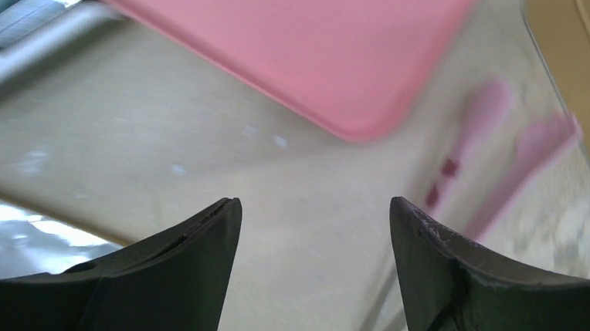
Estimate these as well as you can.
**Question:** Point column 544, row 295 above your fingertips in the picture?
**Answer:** no

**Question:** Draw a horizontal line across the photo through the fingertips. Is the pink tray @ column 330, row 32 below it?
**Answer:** no

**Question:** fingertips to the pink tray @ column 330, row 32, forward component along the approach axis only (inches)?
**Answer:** 5.1

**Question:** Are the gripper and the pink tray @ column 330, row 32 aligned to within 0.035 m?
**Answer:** yes

